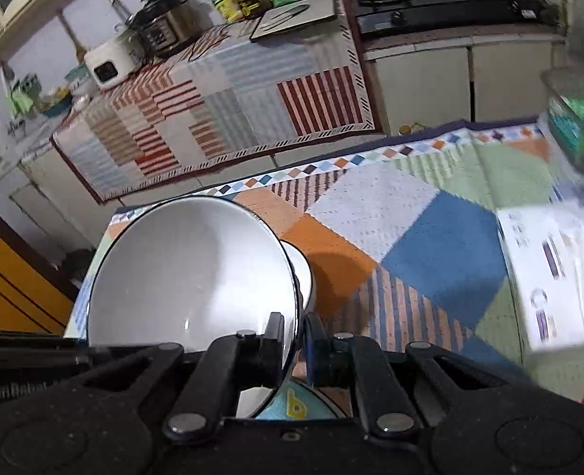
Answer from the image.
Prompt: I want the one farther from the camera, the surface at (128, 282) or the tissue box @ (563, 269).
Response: The tissue box @ (563, 269).

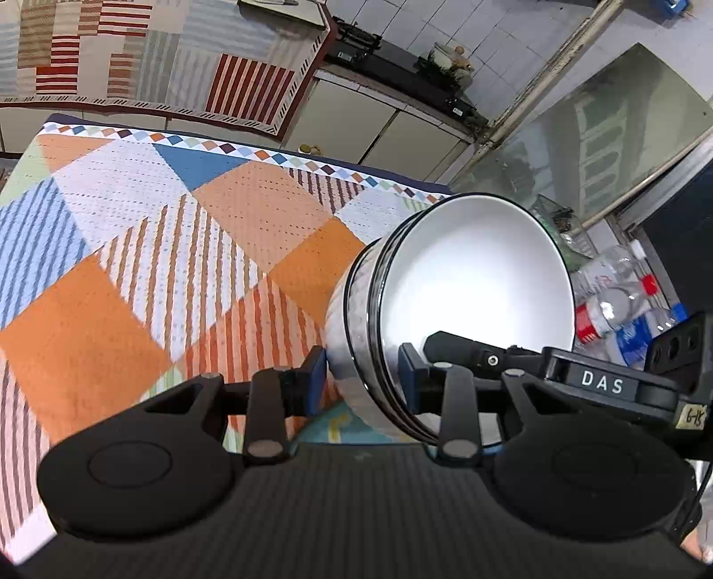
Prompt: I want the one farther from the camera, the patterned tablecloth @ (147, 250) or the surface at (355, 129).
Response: The surface at (355, 129).

